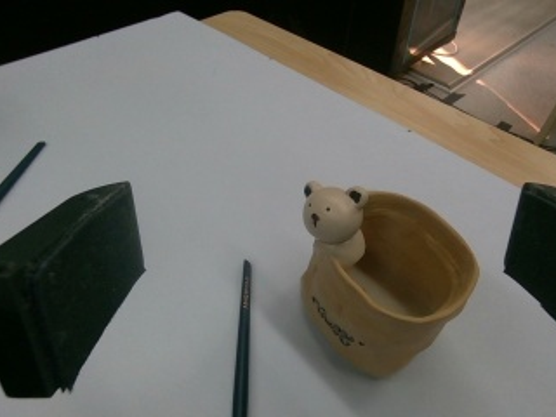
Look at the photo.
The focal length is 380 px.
camera to pixel x=536, y=124 distance pls
[centimeters] Answer: About 146.1 centimetres.
How far away does pixel x=337, y=240 sit from the point where this was shot in centimeters? Answer: About 16.7 centimetres.
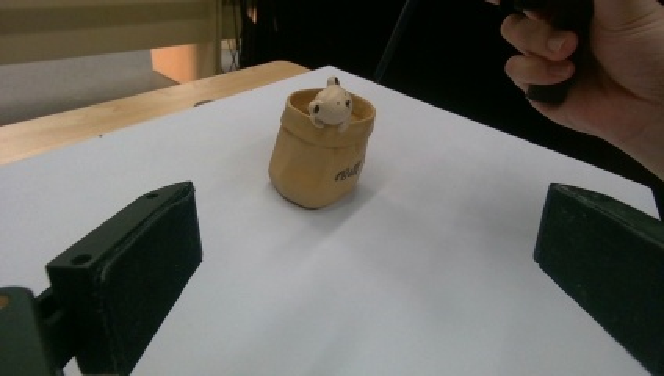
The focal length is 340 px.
camera to pixel x=113, y=129 distance pls
[centimeters] Answer: About 36.1 centimetres.
How far away does pixel x=193, y=314 sit from the point where this was shot in centimeters? Answer: About 19.2 centimetres.
